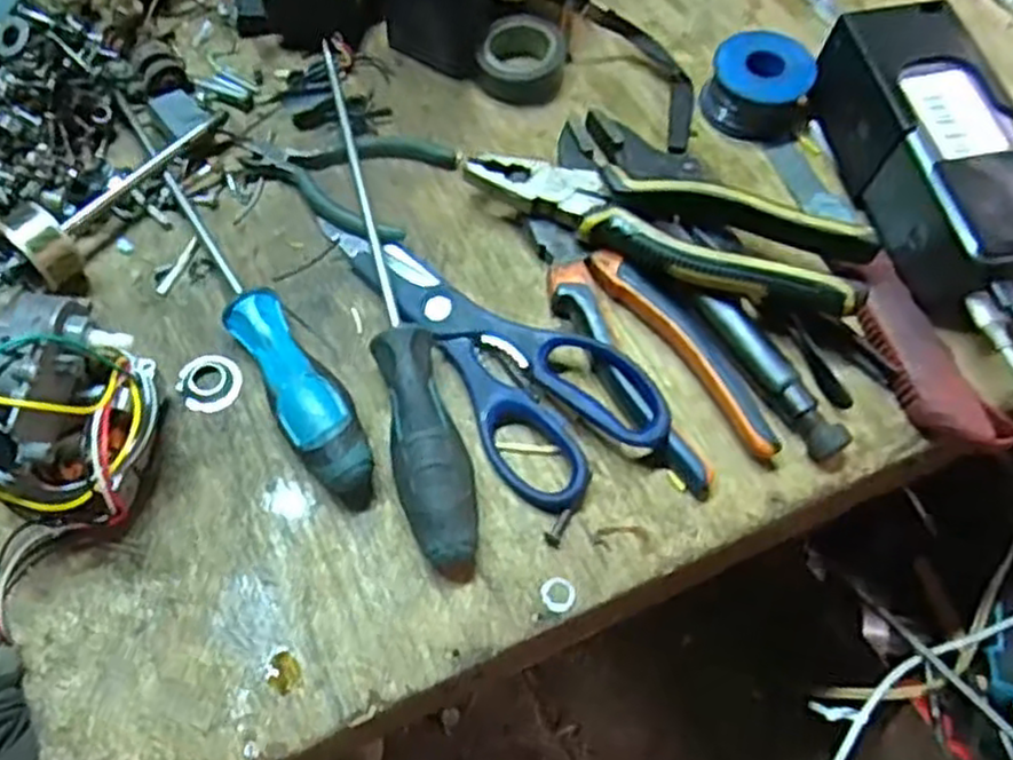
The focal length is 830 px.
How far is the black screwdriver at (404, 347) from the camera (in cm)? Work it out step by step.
Edges: (329, 43), (434, 571)
True span across the line of sight ~ 27.4 cm
Apparent span = sqrt((434 - 329)**2 + (571 - 43)**2) = 538 px
Depth = focal length * true span / apparent span = 830 * 27.4 / 538 = 42.3 cm
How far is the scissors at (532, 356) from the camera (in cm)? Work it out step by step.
Edges: (356, 237), (552, 512)
True span across the line of sight ~ 16.9 cm
Apparent span = sqrt((552 - 356)**2 + (512 - 237)**2) = 338 px
Depth = focal length * true span / apparent span = 830 * 16.9 / 338 = 41.5 cm
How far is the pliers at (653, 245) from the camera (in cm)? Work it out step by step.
Edges: (464, 158), (865, 300)
True span across the line of sight ~ 21.6 cm
Apparent span = sqrt((865 - 464)**2 + (300 - 158)**2) = 425 px
Depth = focal length * true span / apparent span = 830 * 21.6 / 425 = 42.2 cm
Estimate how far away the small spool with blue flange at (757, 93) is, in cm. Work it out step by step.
Edges: (702, 86), (813, 86)
True span across the line of sight ~ 6.2 cm
Apparent span = 813 - 702 = 111 px
Depth = focal length * true span / apparent span = 830 * 6.2 / 111 = 46.4 cm
